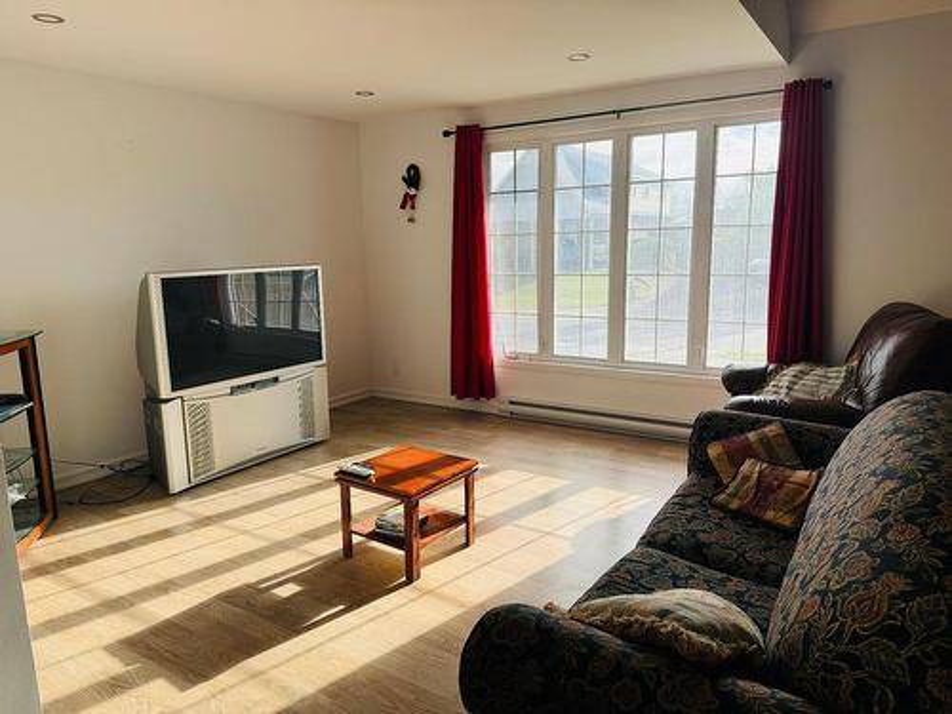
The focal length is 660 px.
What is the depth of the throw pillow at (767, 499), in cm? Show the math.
Edge pixels: (716, 494), (801, 524)
Real size parallel to the image plane ≈ 30.6 cm
Size in pixels = sqrt((801 - 716)^2 + (524 - 494)^2) = 90 px
Depth = focal length * real size / size in pixels = 660 * 30.6 / 90 = 224.4 cm
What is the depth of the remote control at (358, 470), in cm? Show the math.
Edge pixels: (338, 467), (374, 475)
Real size parallel to the image plane ≈ 15.7 cm
Size in pixels = sqrt((374 - 338)^2 + (475 - 467)^2) = 37 px
Depth = focal length * real size / size in pixels = 660 * 15.7 / 37 = 280.1 cm
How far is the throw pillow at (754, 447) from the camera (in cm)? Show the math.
Edge pixels: (713, 467), (792, 442)
Real size parallel to the image plane ≈ 30.7 cm
Size in pixels = sqrt((792 - 713)^2 + (467 - 442)^2) = 83 px
Depth = focal length * real size / size in pixels = 660 * 30.7 / 83 = 244.1 cm
